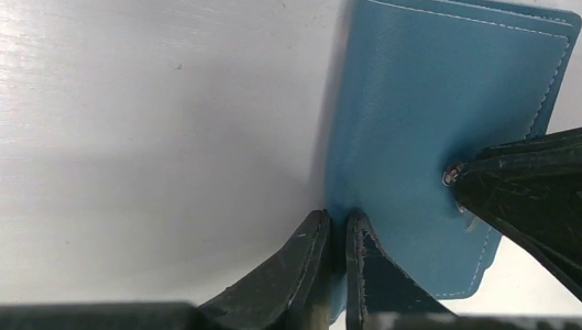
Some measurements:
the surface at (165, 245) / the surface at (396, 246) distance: 7.2 cm
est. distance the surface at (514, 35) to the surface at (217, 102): 8.7 cm
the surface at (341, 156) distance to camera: 13.8 cm
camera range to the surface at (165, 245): 14.1 cm
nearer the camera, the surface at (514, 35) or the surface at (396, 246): The surface at (514, 35)
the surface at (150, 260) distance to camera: 14.2 cm
